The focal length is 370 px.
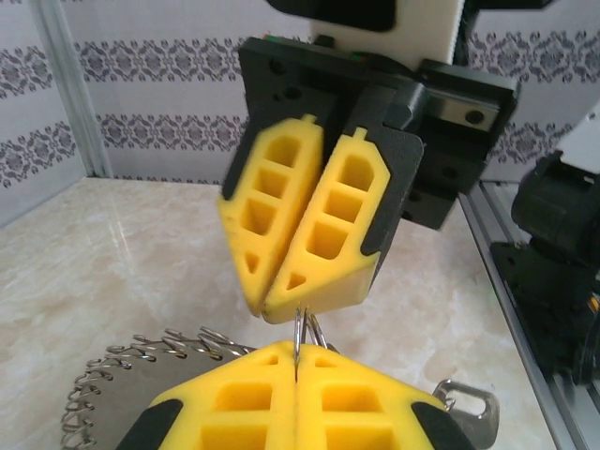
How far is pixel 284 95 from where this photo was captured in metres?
0.133

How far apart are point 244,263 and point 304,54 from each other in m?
0.078

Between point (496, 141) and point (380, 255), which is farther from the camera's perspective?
point (496, 141)

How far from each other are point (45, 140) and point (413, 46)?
29.90 inches

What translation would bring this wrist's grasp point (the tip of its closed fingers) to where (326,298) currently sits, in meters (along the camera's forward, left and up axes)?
(0.022, -0.009, 0.012)

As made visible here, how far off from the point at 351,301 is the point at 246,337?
266 millimetres

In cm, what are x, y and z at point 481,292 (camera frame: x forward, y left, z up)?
(40.8, -20.9, -7.2)

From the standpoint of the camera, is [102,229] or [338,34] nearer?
[338,34]

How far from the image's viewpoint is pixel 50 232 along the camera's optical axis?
0.556 m

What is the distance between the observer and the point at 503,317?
0.377 m

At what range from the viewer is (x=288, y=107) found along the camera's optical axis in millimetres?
127

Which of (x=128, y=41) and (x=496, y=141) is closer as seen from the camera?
(x=496, y=141)

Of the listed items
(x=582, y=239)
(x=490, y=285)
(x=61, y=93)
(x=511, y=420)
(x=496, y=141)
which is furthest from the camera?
(x=61, y=93)

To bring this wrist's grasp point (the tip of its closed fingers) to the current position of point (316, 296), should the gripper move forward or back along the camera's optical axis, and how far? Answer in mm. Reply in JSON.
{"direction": "forward", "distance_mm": 19}

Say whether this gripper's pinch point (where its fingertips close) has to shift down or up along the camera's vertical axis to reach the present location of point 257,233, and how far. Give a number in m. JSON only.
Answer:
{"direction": "up", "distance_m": 0.032}

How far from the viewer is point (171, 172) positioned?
0.782 meters

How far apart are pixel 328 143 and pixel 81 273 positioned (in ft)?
1.461

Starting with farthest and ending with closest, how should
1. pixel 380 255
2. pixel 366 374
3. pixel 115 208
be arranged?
pixel 115 208
pixel 380 255
pixel 366 374

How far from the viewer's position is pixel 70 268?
0.475 meters

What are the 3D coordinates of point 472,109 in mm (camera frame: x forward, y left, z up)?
(125, -61, 40)

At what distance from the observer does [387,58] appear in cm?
13.3

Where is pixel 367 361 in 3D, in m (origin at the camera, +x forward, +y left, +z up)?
(0.337, -0.068, -0.122)

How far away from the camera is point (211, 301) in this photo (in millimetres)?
413

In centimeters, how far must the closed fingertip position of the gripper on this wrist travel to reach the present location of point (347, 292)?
3.1

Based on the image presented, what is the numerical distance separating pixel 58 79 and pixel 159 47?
0.215m

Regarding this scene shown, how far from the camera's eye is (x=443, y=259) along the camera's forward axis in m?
0.465

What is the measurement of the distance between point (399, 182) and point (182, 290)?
36.8cm
